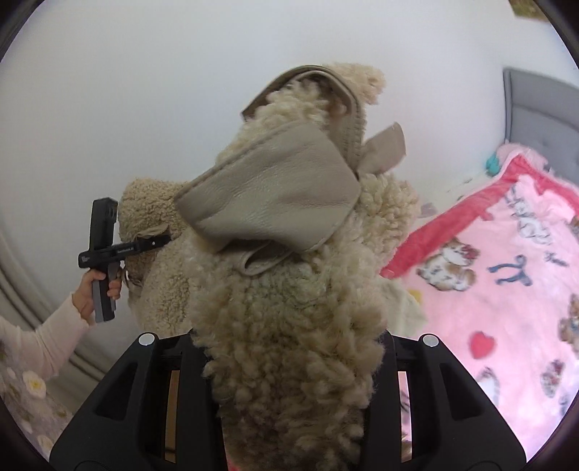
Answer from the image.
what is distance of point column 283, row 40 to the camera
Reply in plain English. The distance between the lens and point column 283, row 40 is 467 mm.
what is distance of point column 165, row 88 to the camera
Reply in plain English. The distance between the lens and point column 165, row 88 is 454 mm.
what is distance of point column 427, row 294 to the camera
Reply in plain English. The distance between the lens and point column 427, row 294 is 521 mm.
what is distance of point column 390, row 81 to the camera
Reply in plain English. The distance between the lens and point column 390, row 81 is 599 mm.
